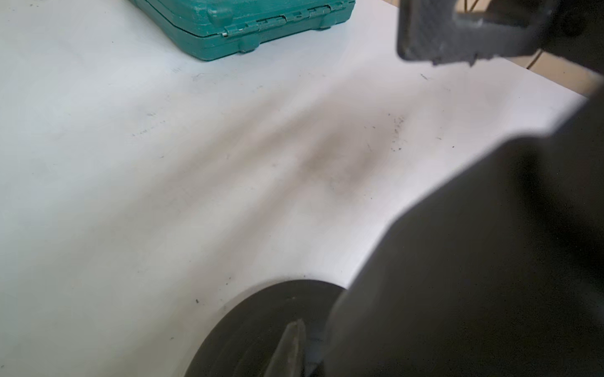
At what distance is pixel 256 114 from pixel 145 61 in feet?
0.400

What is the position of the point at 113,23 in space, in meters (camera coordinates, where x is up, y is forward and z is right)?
(0.164, 0.318, -0.196)

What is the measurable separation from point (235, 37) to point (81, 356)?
264 mm

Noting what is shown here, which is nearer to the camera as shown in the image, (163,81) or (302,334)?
(302,334)

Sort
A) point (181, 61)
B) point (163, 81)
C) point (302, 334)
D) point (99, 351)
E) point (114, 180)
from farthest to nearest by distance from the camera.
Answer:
point (181, 61), point (163, 81), point (114, 180), point (99, 351), point (302, 334)

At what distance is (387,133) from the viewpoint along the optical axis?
0.861 feet

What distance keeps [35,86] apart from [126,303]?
200 millimetres

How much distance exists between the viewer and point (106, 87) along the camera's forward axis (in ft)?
0.845

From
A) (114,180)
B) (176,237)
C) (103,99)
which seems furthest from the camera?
(103,99)

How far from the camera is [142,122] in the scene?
0.780 feet

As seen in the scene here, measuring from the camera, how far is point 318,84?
29.7 centimetres

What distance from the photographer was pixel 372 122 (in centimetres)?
27.0

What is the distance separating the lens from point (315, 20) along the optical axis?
34.8 centimetres

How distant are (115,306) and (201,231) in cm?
5.4

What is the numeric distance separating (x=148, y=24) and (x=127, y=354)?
31.4cm

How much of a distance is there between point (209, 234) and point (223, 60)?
0.632 ft

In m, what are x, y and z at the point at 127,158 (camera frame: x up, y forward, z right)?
(0.021, 0.216, -0.123)

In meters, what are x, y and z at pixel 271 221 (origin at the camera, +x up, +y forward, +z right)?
(-0.021, 0.196, -0.019)

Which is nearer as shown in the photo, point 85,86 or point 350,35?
point 85,86

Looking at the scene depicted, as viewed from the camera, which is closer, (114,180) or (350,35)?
(114,180)

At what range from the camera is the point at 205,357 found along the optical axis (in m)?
0.141

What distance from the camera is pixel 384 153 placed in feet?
0.806

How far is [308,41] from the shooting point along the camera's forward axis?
13.70 inches
